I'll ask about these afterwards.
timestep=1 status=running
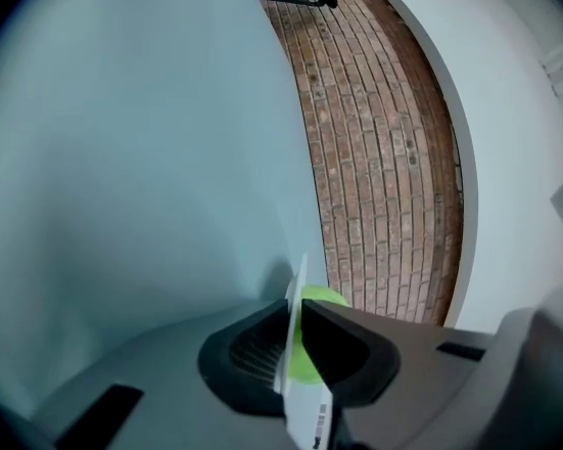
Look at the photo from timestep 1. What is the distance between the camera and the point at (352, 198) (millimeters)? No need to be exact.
Its depth is about 585 mm.
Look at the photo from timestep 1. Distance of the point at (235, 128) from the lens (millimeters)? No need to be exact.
I'd say 139 mm.
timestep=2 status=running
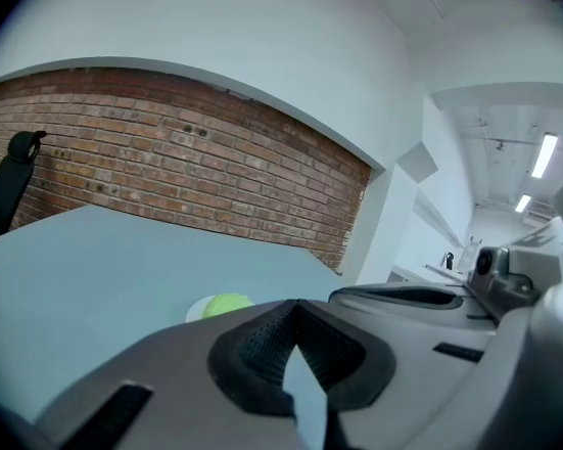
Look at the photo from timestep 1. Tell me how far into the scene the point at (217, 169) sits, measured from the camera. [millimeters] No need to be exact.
115 mm or so.
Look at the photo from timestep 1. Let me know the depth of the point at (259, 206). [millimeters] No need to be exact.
172 mm or so.
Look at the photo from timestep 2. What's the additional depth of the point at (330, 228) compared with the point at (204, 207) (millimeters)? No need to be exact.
Roughly 267 mm.
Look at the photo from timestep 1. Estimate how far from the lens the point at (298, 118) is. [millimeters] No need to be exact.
That's 483 mm.
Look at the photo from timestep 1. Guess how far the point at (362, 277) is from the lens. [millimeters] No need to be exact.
The point at (362, 277) sits about 628 mm away.
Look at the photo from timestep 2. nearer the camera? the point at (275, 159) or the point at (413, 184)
The point at (275, 159) is in front.
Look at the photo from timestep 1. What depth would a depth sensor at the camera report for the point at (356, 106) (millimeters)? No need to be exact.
The camera is 504 mm from the point at (356, 106).
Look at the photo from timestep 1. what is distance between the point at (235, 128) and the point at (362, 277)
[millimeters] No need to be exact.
Estimated: 726 mm.
